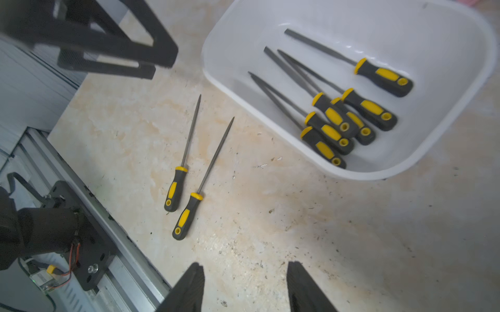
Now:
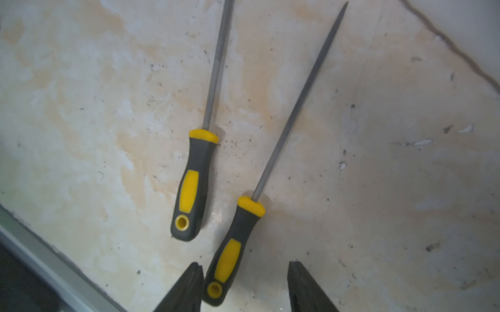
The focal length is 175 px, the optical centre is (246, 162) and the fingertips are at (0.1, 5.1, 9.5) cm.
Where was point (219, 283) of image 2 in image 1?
[179, 227]
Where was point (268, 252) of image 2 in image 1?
[204, 218]
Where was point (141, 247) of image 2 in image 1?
[153, 220]
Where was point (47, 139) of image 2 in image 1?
[124, 175]
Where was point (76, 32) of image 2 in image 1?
[142, 134]
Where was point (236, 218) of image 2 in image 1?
[190, 200]
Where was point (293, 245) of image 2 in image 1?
[215, 214]
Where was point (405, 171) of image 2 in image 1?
[258, 178]
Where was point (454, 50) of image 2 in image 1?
[271, 130]
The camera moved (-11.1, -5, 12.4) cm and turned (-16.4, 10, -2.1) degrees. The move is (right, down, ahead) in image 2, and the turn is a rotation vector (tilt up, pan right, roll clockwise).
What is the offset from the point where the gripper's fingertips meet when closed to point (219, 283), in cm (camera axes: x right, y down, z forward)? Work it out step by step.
In image 1: (179, 227)
Lens distortion: small
Without the rotation = (179, 227) rotated by (16.4, -10, 2.1) degrees = (145, 174)
Disparity in y = 174 − 283 = -109 px
Pixels from centre = 174 − 162 = 12 px
Depth = (focal length × move down − pixels from centre × move ahead) ÷ disparity = (175 × (-5) − 12 × 12.4) ÷ (-109) = (-875 − 148.8) ÷ (-109) = -1023.8 ÷ (-109) = 9.4 cm
Right of the camera ≈ -1.5 cm
Down from the camera ≈ 6.0 cm
From the fingertips = (right, down, depth) − fingertips = (-1.5, 6.0, 9.4) − (0.1, 5.1, 9.5) = (-1.6, 0.9, -0.1) cm
Would the fingertips close on that exact spot? yes
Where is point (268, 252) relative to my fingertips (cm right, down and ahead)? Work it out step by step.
In image 1: (204, 218)
Lens distortion: small
Without the rotation = (204, 218) rotated by (16.4, -10, 2.1) degrees = (172, 166)
Disparity in x = 172 − 268 = -96 px
Pixels from centre = 172 − 246 = -74 px
Depth = (focal length × move right − pixels from centre × move ahead) ÷ disparity = (175 × (-11.1) − (-74) × 12.4) ÷ (-96) = (-1942.5 − (-917.6)) ÷ (-96) = -1024.9 ÷ (-96) = 10.7 cm
Right of the camera ≈ 1.3 cm
Down from the camera ≈ 5.1 cm
From the fingertips = (right, down, depth) − fingertips = (1.3, 5.1, 10.7) − (0.1, 5.1, 9.5) = (1.2, 0.0, 1.2) cm
Would the fingertips close on that exact spot? maybe
